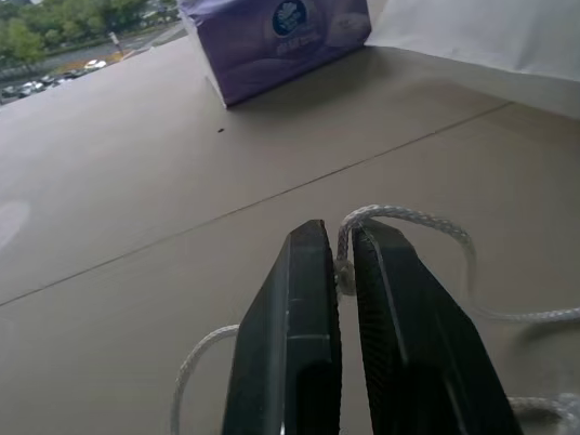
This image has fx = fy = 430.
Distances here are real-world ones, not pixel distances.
What is the distance between the spot at (x=532, y=411) and the spot at (x=575, y=434), measured point to point? A rough figure will do. Answer: 9mm
Is the spot at (x=267, y=174) at a shallower depth than the spot at (x=254, y=54)? (Y/N) Answer: Y
Can you measure the spot at (x=101, y=165) to the spot at (x=267, y=174)? A rough figure will do. Answer: 160mm
